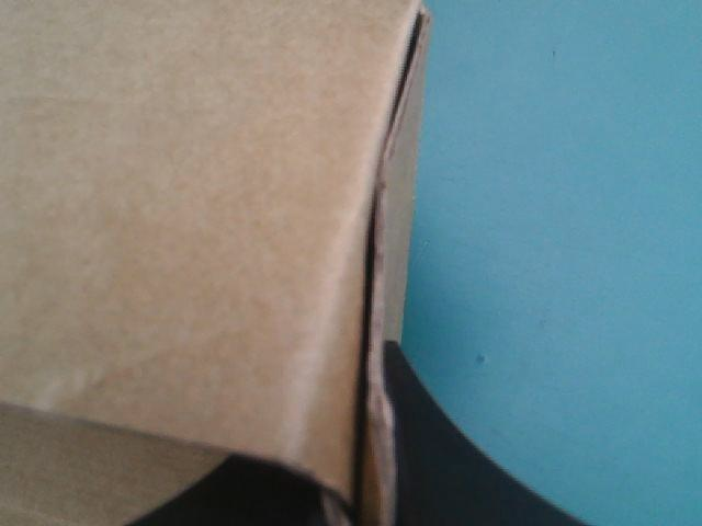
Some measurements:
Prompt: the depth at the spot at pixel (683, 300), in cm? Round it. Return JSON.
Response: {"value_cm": 28}

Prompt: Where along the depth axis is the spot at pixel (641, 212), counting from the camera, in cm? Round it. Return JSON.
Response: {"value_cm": 28}

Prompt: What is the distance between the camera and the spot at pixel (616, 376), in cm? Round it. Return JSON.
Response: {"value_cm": 28}

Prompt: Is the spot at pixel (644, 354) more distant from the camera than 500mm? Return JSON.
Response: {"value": false}

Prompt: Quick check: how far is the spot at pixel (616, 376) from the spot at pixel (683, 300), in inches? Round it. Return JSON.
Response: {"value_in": 2}

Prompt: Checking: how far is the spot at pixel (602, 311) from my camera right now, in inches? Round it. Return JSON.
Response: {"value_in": 11}

